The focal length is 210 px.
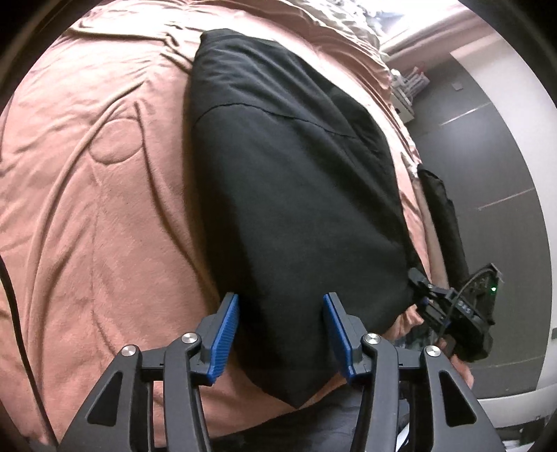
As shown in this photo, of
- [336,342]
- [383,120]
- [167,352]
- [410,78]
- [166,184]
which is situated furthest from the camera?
[410,78]

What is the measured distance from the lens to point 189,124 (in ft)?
0.553

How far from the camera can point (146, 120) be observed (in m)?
0.145

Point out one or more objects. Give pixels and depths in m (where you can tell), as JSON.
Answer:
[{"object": "pink quilted bedspread", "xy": [97, 195], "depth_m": 0.113}, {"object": "grey floor", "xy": [487, 167]}, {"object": "black garment", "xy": [279, 181], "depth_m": 0.135}]

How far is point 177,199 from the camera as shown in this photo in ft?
0.484

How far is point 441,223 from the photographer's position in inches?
16.52

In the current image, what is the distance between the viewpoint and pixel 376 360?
0.061 metres

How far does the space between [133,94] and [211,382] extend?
248 millimetres

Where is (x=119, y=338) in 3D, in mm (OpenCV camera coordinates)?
(-106, 66, 101)

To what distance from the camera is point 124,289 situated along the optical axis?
0.369ft

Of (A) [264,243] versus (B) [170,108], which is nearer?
(A) [264,243]

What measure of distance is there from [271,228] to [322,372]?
0.094 meters

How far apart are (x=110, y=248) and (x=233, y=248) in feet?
0.297

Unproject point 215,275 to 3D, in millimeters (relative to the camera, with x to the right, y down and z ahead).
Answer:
(-44, 25, 141)

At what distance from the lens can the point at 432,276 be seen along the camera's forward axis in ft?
1.393

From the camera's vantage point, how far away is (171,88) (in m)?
0.167

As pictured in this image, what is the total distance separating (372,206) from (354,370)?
0.147 m

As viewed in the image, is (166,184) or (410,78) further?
(410,78)
